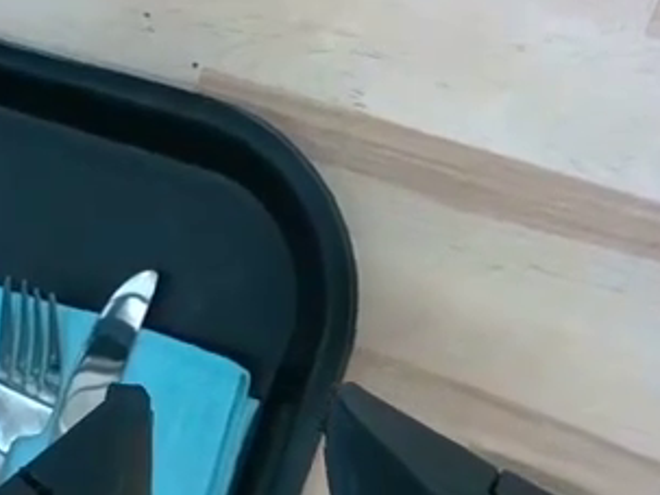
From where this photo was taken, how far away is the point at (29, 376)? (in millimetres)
250
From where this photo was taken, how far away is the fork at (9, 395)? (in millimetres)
250
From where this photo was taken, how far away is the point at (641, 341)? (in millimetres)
234
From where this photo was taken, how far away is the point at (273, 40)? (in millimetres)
247
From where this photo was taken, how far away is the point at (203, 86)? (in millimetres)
250
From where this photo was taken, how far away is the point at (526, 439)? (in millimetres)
239
